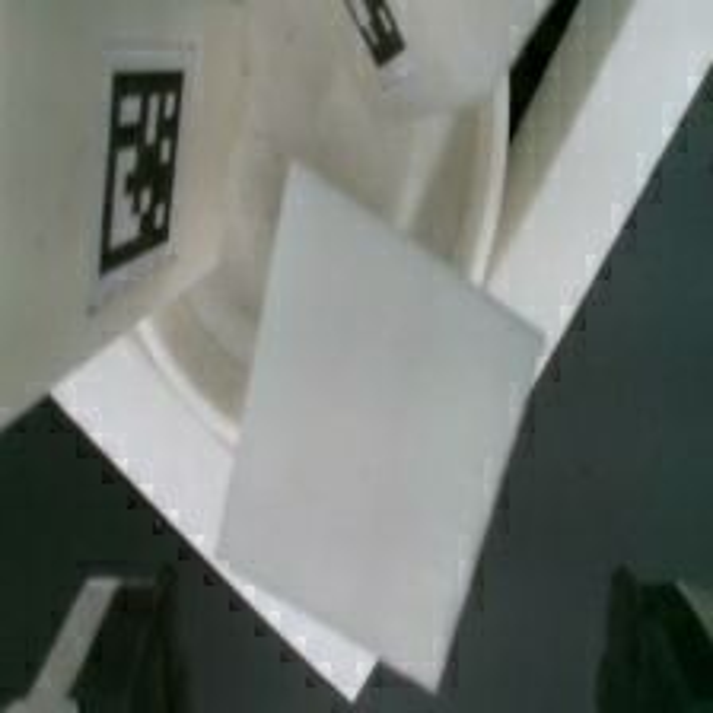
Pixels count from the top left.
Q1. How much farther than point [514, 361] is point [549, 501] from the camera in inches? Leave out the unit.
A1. 4.3

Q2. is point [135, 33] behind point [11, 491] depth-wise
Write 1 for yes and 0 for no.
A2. 0

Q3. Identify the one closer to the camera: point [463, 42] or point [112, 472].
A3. point [463, 42]

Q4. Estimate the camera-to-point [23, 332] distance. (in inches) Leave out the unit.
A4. 2.7

